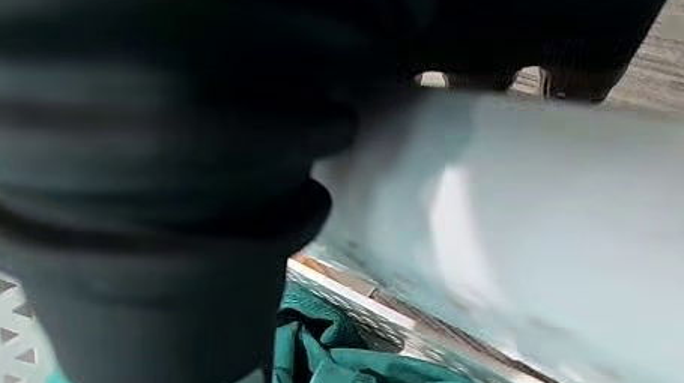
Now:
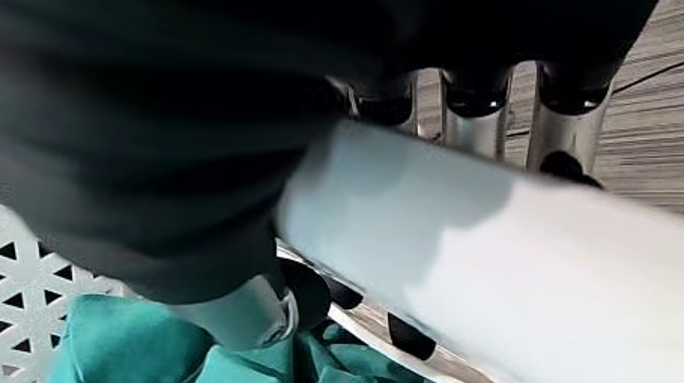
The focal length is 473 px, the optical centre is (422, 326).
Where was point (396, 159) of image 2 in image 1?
moved
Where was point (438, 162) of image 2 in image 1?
moved
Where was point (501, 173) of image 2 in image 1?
moved
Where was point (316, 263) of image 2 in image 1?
moved
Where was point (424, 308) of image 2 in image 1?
moved
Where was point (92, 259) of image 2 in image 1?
on the gripper
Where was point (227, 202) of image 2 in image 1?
on the gripper
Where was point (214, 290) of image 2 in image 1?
on the gripper
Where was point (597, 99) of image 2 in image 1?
on the gripper
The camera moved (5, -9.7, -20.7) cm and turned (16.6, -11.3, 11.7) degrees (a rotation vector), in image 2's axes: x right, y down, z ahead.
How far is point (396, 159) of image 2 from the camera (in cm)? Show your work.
Same point in image 1: it moved, so can't triangulate
Depth ≈ 7.4 cm
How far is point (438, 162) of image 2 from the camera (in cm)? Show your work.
Same point in image 1: it moved, so can't triangulate
Depth ≈ 7.1 cm
